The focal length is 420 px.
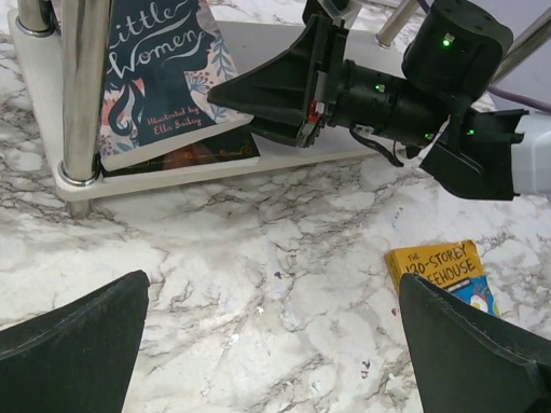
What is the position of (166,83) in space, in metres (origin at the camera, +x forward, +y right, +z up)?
(0.368, -0.092, 0.104)

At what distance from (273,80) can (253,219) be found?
16.7cm

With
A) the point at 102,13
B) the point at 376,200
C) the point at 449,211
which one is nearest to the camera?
the point at 102,13

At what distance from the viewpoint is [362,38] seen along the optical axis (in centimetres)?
62.6

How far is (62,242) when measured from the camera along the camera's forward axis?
384mm

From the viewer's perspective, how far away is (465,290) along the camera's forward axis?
523mm

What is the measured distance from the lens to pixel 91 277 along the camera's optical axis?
37.9cm

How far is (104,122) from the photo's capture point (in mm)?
347

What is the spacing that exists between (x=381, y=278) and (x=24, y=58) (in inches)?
17.03

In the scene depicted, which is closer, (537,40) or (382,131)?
(382,131)

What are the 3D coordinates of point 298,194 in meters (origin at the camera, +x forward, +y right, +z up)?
(0.521, 0.028, 0.014)

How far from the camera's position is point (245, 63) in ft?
1.615

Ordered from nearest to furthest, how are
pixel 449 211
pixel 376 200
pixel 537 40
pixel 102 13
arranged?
pixel 102 13
pixel 537 40
pixel 376 200
pixel 449 211

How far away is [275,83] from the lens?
1.197 ft

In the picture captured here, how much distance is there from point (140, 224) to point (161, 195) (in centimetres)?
4.0

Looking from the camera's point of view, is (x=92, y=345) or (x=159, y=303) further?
(x=159, y=303)

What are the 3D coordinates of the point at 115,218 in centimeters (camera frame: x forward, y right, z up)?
(41.5, -15.4, -1.2)

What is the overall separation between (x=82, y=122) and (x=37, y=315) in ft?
0.555

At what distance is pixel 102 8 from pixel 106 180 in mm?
160

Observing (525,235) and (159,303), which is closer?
(159,303)

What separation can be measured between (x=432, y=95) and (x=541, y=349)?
1.109ft

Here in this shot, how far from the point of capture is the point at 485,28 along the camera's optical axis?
0.320 metres

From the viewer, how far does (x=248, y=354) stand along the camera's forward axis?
15.76 inches
